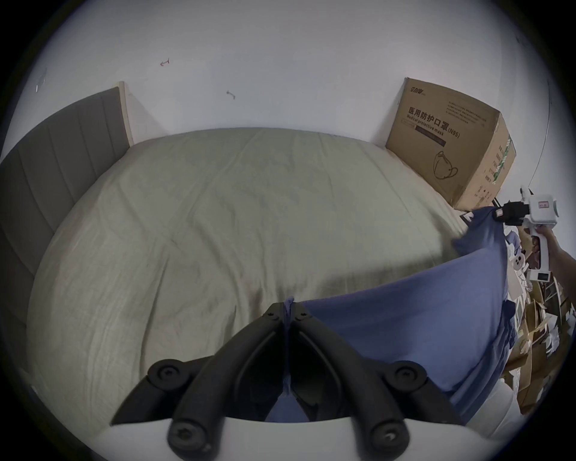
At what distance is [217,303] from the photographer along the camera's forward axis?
0.184 m

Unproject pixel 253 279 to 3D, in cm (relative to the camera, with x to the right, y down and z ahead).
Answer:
(-4.5, 6.3, 21.3)

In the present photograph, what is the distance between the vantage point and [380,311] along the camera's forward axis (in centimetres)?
17.4

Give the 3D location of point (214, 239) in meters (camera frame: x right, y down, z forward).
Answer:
(-0.113, 0.013, 0.248)

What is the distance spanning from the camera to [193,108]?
0.595m

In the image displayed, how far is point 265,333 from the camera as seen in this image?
7.5cm

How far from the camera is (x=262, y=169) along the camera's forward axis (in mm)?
411

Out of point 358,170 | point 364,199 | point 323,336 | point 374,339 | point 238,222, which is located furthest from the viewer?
point 358,170

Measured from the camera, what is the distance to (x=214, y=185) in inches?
13.58

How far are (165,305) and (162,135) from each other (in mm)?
906

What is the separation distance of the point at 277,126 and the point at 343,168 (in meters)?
0.490

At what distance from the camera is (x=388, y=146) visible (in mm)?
867

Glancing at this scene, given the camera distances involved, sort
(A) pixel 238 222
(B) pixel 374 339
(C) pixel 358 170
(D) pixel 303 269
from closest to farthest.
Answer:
1. (B) pixel 374 339
2. (D) pixel 303 269
3. (A) pixel 238 222
4. (C) pixel 358 170

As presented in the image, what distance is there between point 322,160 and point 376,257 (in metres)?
0.361

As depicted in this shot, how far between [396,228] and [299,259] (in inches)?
9.34

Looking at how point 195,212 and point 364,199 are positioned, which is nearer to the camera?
point 195,212

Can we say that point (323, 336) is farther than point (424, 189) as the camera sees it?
No

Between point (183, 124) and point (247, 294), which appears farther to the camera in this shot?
point (183, 124)

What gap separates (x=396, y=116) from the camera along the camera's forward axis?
73.6 cm

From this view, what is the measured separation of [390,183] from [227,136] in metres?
0.626

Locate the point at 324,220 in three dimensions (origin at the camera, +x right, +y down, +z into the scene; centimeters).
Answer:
(6.7, -2.0, 30.7)

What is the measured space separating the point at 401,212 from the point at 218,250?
419mm

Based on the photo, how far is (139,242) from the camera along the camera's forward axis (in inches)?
8.57
